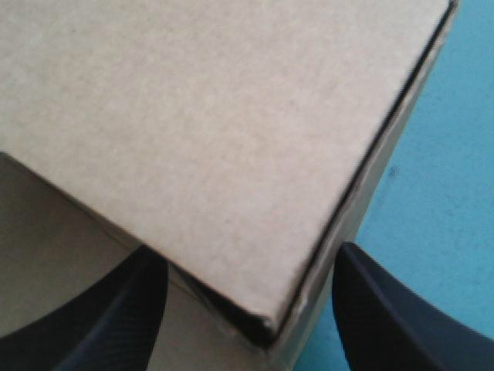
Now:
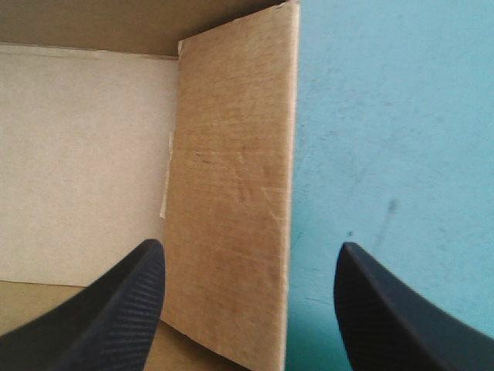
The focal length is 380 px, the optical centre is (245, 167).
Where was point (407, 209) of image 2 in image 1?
[409, 174]
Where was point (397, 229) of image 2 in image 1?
[399, 193]
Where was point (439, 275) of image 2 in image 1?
[450, 239]
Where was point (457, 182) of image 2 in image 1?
[459, 151]
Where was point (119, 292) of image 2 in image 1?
on the gripper
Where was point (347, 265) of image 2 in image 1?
on the gripper
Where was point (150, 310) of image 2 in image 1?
on the gripper
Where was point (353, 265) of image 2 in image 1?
on the gripper
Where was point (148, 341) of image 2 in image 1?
on the gripper
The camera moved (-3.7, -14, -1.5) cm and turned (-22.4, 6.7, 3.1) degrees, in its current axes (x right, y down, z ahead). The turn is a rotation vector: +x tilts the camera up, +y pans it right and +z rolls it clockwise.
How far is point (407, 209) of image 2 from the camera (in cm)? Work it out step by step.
In image 1: (409, 174)
Lens distortion: small
Corrected for the turn = (409, 174) rotated by (22.4, -6.7, -3.1) degrees = (364, 13)
Parallax in y = 13 - 209 = -196 px
Pixels from centre = 13 - 167 = -154 px
Depth = (focal length * move down - pixels from centre * move ahead) / parallax = (380 * (-14) - (-154) * (-1.5)) / (-196) = (-5320 - 231) / (-196) = -5551 / (-196) = 28.3 cm
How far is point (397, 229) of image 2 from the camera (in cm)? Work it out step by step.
In image 1: (399, 193)
Lens distortion: small
Corrected for the turn = (399, 193) rotated by (22.4, -6.7, -3.1) degrees = (353, 34)
Parallax in y = 34 - 229 = -195 px
Pixels from centre = 34 - 167 = -133 px
Depth = (focal length * move down - pixels from centre * move ahead) / parallax = (380 * (-14) - (-133) * (-1.5)) / (-195) = (-5320 - 199.5) / (-195) = -5519.5 / (-195) = 28.3 cm
